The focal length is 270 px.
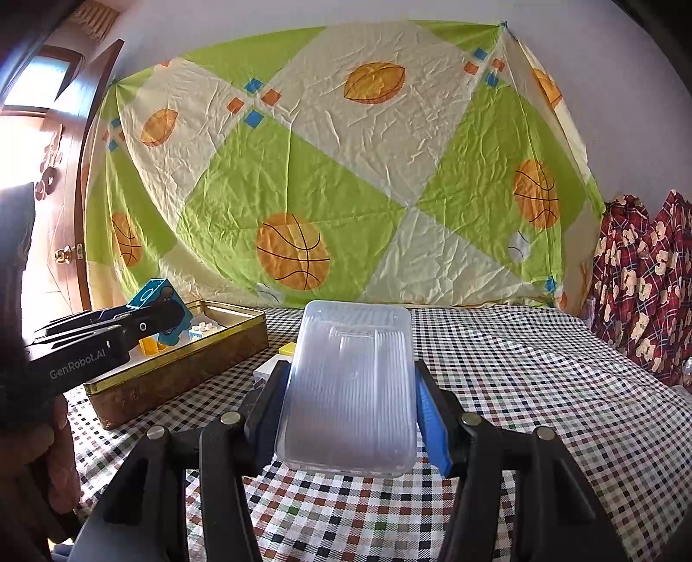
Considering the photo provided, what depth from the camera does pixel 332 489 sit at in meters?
0.145

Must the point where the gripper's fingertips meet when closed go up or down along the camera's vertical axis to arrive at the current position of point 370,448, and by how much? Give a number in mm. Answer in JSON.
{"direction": "down", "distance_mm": 18}

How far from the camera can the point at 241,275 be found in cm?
55.8

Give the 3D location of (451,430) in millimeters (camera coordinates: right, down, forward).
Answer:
(31, 40, 69)

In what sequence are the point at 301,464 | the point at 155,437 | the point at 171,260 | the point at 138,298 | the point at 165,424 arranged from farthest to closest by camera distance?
1. the point at 171,260
2. the point at 165,424
3. the point at 138,298
4. the point at 301,464
5. the point at 155,437

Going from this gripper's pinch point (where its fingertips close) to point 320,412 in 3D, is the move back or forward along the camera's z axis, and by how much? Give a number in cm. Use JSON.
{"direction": "back", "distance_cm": 3.5}

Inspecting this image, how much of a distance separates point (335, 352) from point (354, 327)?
0.015 m

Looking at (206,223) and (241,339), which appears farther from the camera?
(206,223)

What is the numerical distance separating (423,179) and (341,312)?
17.74 inches

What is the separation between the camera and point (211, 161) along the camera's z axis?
1.591ft

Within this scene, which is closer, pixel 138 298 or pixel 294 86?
pixel 138 298

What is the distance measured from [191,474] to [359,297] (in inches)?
17.54

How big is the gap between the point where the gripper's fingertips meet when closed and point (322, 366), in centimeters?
2.6

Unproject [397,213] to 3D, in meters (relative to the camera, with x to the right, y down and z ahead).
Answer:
(0.095, -0.165, 0.495)

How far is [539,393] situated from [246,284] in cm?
57.5

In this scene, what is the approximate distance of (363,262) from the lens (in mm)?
522

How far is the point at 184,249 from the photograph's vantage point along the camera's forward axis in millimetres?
561

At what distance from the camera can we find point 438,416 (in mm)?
77

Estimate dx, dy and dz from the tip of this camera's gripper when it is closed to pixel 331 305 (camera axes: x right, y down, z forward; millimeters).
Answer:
(-10, -33, 0)

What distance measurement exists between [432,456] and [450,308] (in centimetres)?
48.6

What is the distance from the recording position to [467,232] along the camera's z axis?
0.491 meters

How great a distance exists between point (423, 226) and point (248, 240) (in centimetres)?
36.1

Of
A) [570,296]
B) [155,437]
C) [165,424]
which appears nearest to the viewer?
[155,437]

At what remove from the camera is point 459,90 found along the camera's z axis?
0.420 metres

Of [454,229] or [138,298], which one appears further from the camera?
[454,229]

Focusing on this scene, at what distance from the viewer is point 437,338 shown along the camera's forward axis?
40.1cm

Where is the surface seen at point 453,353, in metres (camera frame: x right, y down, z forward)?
(0.145, 0.077, 0.342)
